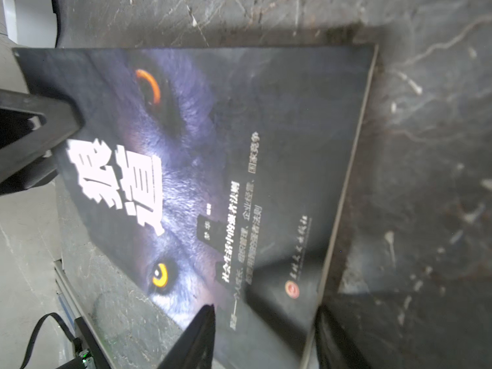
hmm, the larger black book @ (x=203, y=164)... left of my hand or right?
Left, I think.
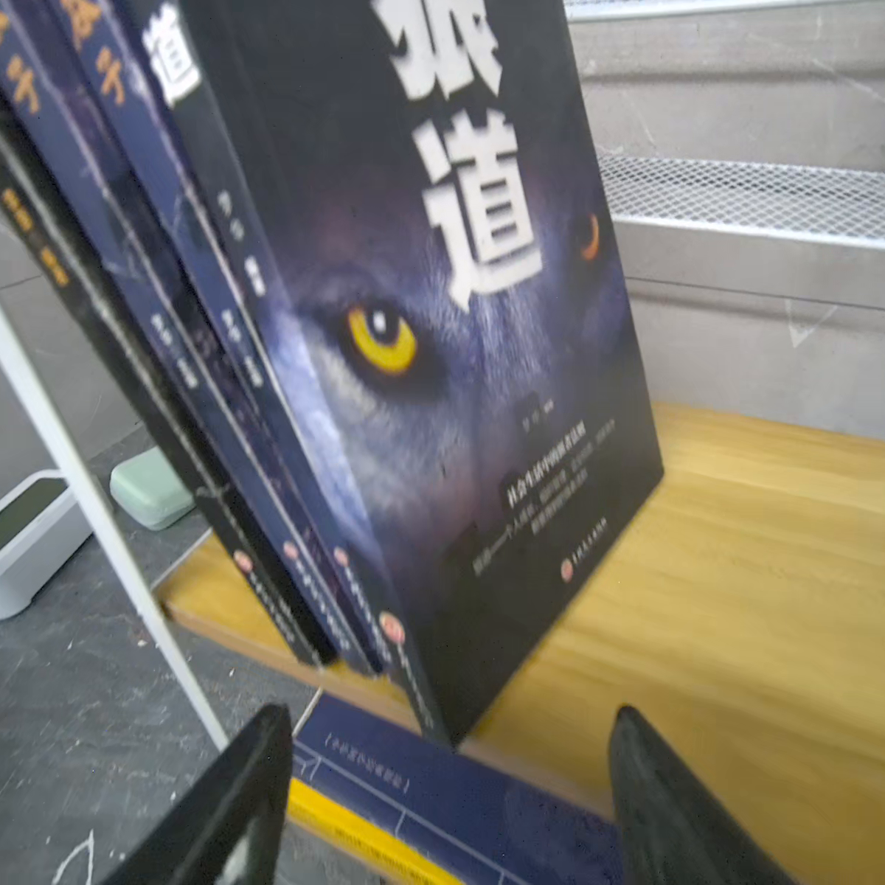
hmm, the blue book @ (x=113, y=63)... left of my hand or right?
Left, I think.
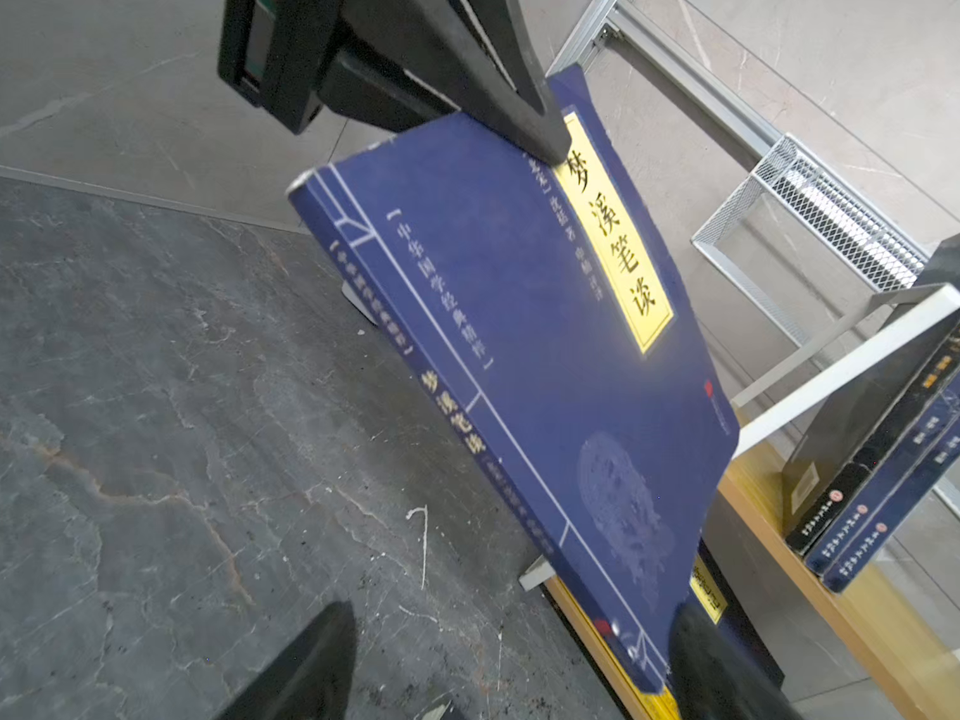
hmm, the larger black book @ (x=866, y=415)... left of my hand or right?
Right, I think.
